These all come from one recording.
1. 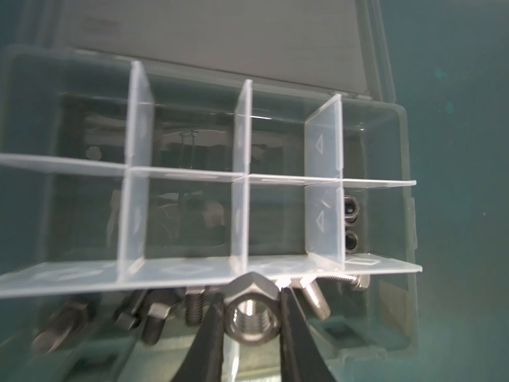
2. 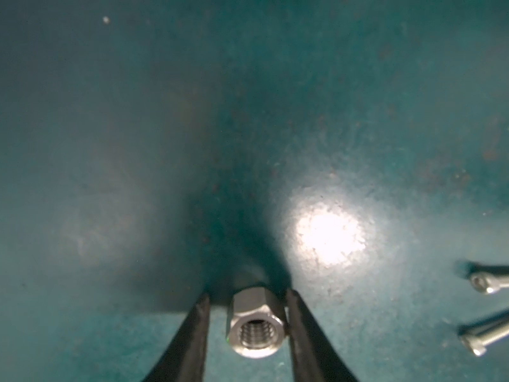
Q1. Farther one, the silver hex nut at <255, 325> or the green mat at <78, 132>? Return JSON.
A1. {"value": "silver hex nut"}

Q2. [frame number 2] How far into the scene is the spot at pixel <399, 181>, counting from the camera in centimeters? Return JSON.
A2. {"value_cm": 8.4}

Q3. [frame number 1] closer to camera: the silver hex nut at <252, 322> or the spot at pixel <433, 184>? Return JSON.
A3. {"value": "silver hex nut at <252, 322>"}

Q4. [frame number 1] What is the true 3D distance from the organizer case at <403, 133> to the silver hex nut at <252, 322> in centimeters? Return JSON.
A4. {"value_cm": 19.7}

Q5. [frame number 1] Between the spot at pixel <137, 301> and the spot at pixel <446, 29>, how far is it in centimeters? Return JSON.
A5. {"value_cm": 45.3}

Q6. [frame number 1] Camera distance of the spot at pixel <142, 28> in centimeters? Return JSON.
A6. {"value_cm": 18.4}

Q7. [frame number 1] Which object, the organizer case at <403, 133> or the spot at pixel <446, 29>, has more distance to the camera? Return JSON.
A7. {"value": "spot at pixel <446, 29>"}

